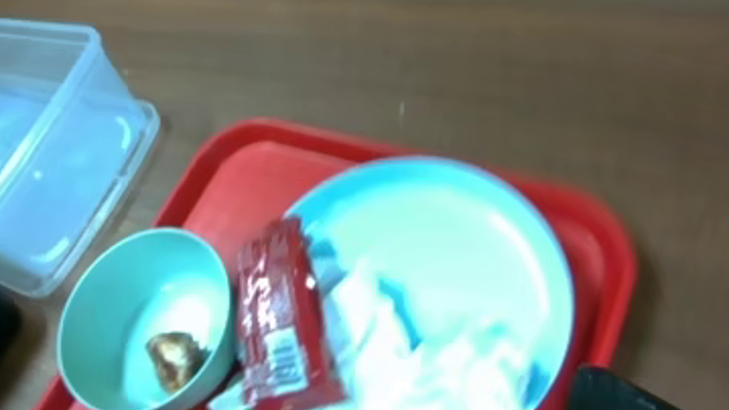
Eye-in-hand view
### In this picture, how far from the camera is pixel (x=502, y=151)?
45 cm from the camera.

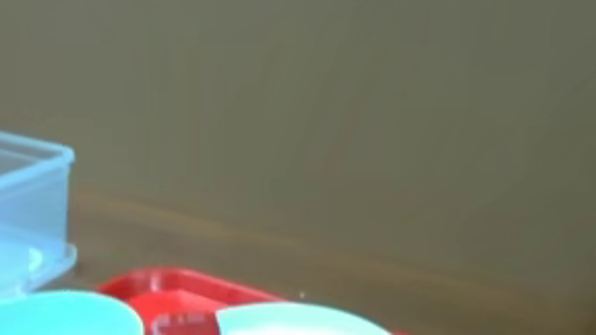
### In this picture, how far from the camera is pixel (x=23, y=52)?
79 cm from the camera.

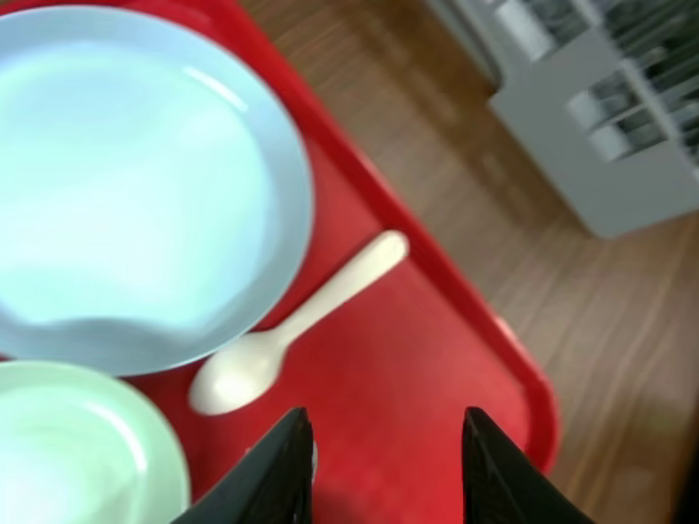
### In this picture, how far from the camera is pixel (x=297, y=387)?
27 cm from the camera.

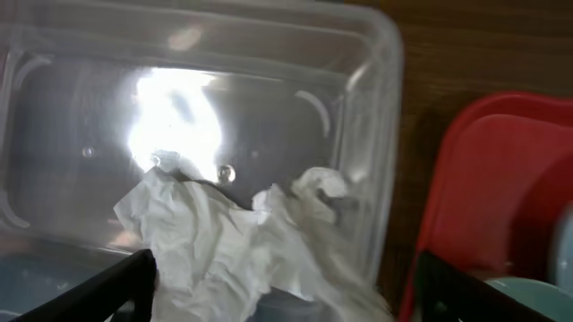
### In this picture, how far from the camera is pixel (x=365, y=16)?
13 cm from the camera.

